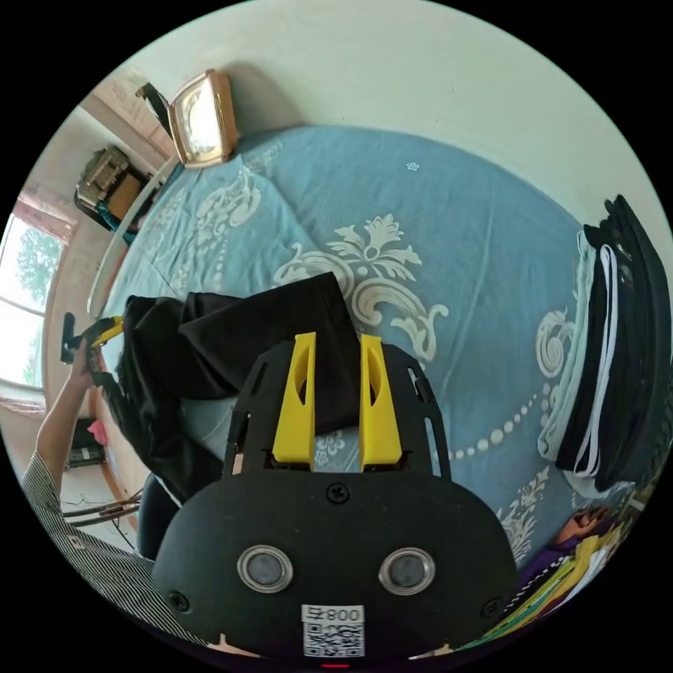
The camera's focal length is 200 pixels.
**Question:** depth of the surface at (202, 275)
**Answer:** 29.4 cm

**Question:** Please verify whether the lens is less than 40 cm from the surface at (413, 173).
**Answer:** yes

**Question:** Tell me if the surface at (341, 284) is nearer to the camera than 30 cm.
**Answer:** yes

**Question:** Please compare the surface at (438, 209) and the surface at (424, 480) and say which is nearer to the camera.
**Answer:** the surface at (424, 480)

